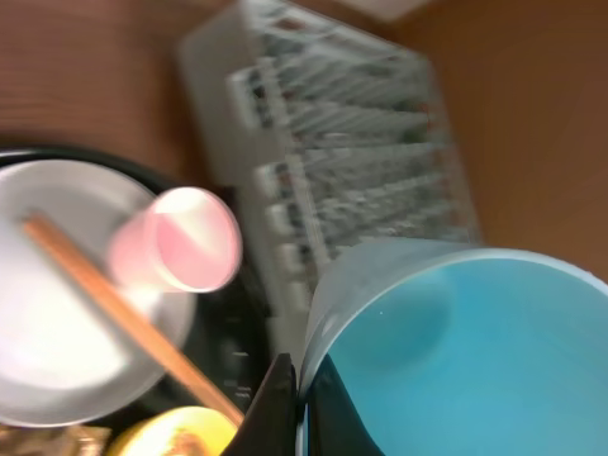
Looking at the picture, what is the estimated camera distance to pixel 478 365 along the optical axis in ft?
0.439

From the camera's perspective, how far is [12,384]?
0.266 m

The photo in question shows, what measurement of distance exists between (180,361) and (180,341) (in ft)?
0.063

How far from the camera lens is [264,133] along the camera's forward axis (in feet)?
1.308

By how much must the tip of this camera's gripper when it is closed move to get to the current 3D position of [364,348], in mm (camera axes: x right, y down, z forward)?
(22, 9, 49)

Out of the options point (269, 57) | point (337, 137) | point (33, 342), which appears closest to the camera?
point (33, 342)

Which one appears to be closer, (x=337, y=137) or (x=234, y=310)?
(x=234, y=310)

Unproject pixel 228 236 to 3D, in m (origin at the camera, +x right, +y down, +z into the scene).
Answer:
(-0.059, 0.007, 0.323)

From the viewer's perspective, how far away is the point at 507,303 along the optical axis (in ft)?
0.391

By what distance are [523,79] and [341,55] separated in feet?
1.107

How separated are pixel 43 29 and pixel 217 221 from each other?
21.7 cm

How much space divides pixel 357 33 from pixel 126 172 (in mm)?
376

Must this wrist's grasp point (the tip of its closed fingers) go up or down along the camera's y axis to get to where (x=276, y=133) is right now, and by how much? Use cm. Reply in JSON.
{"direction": "up", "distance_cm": 12.4}

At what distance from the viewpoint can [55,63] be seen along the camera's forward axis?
33.9cm

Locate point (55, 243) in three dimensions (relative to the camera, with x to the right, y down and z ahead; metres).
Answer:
(-0.179, 0.011, 0.294)

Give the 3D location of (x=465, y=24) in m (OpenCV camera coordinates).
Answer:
(0.290, -0.365, 0.733)

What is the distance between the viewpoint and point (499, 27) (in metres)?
0.700

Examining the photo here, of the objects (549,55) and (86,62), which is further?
(549,55)

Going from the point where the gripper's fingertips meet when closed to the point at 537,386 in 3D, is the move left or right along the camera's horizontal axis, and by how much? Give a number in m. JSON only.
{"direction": "right", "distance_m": 0.068}

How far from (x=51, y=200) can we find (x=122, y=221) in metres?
0.056

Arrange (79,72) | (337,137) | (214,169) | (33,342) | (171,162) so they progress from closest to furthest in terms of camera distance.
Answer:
(33,342) < (79,72) < (171,162) < (214,169) < (337,137)

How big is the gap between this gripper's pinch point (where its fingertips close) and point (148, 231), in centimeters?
20.7

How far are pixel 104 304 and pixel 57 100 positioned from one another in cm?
17.2

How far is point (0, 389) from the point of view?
0.849 ft

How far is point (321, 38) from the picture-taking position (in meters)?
0.525

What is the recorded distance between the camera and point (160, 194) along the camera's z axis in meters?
0.370

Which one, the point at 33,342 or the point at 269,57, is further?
the point at 269,57
